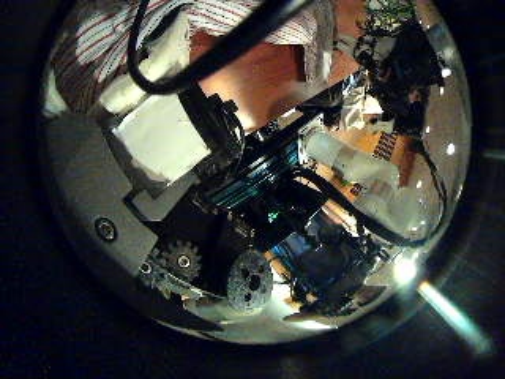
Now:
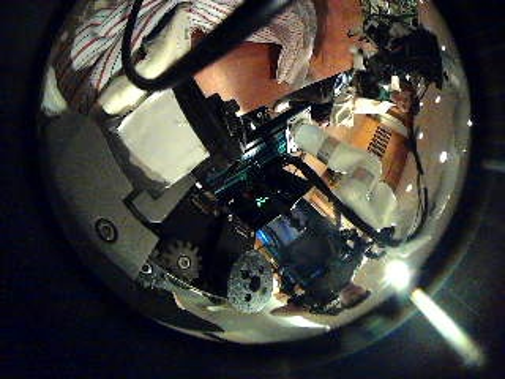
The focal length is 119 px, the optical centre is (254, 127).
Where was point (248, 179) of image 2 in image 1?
[259, 194]
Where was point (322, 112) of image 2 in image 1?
[331, 116]
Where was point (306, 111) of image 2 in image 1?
[318, 118]
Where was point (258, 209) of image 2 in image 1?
[269, 224]
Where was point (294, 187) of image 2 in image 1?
[308, 201]
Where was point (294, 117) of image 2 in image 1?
[305, 126]
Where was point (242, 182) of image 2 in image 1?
[253, 198]
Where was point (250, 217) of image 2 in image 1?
[261, 233]
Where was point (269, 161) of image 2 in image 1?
[279, 175]
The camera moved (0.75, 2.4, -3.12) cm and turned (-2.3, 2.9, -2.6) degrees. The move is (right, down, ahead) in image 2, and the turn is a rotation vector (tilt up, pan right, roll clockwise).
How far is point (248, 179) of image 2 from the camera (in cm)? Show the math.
In image 1: (259, 194)
Lens distortion: small
Without the rotation = (259, 194) rotated by (2.3, -2.9, 2.6) degrees = (250, 188)
Shift in y = 188 - 179 = 9 px, too small to triangulate
Depth by eye ≈ 42.0 cm
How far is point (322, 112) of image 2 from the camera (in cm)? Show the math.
In image 1: (331, 116)
Lens distortion: too large to triangulate
Depth by eye ≈ 79.2 cm
